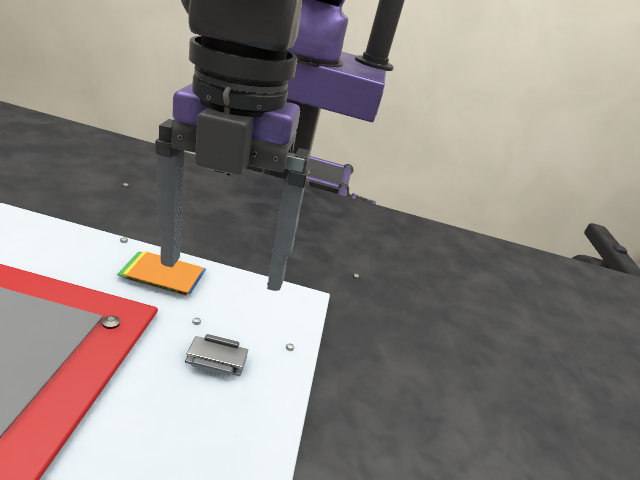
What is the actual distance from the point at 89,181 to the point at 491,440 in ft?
2.031

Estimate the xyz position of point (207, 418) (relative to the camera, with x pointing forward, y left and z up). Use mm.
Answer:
(391, 94, -150)

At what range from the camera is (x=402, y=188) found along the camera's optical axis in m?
2.262

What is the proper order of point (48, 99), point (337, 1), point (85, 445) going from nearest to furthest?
point (85, 445), point (337, 1), point (48, 99)

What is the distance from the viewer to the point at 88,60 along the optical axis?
2168 mm

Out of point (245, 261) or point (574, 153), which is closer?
point (245, 261)

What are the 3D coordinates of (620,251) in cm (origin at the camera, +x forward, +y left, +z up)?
(117.4, -75.6, -2.9)

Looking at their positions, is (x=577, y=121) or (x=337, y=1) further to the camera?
(x=577, y=121)

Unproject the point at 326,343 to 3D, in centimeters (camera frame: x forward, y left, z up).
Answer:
(51.0, -0.7, -11.3)

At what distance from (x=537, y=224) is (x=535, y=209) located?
0.272 ft

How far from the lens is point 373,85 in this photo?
901 millimetres

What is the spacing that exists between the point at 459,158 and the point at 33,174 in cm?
184.4

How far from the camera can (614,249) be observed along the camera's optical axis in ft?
3.887

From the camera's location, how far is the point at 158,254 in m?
0.563

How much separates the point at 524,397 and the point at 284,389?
0.270 m

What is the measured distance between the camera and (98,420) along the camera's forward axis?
0.368 meters

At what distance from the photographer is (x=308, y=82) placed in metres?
0.915

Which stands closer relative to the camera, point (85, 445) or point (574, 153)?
point (85, 445)

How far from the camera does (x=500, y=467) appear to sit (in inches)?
16.78

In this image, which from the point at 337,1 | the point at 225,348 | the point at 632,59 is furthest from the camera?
the point at 632,59

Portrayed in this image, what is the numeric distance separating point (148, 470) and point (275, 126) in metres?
0.266

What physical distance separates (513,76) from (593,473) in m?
1.841

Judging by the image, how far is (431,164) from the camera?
2184 millimetres
